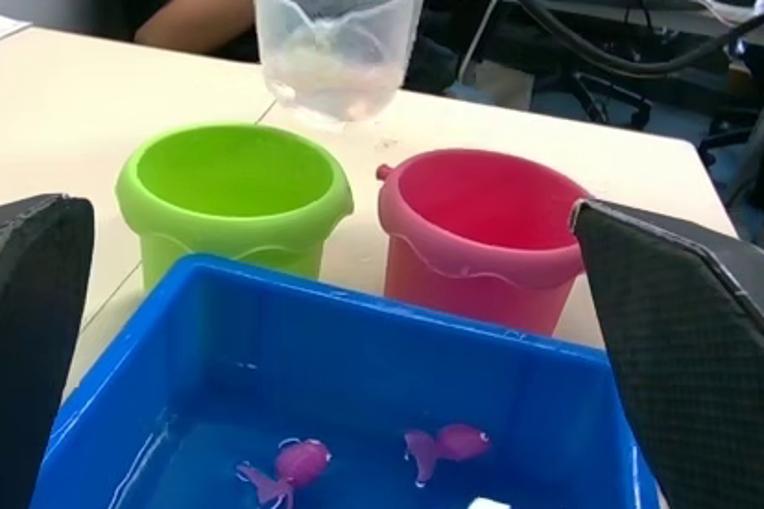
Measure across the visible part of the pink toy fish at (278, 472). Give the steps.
Real span ≈ 3.1 cm
Edges: (260, 505), (297, 439)
Apparent span = √((297 - 260)² + (505 - 439)²) = 76 px
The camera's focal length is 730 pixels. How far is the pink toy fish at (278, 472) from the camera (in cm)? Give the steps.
Depth = focal length × real span / apparent span = 730 × 3.1 / 76 = 29.8 cm
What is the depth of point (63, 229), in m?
0.089
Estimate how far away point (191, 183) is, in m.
0.414
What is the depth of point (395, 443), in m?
0.317
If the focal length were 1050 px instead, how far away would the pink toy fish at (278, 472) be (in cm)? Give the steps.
Depth = focal length × real span / apparent span = 1050 × 3.1 / 76 = 42.8 cm
